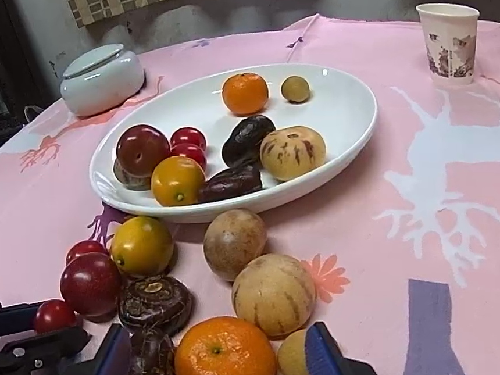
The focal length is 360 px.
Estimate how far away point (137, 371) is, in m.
0.142
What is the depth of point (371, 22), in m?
0.478
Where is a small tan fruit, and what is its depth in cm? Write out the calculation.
Pixel: (274, 291)
Endpoints: (241, 271), (309, 315)
Apparent span = sqrt((309 - 241)^2 + (315 - 271)^2) = 81 px
Real span ≈ 3.9 cm
Distance from the camera = focal length * real span / apparent span = 360 * 3.9 / 81 = 17.3 cm
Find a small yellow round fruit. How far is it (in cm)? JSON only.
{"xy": [290, 357], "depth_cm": 14.7}
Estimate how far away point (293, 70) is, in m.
0.351
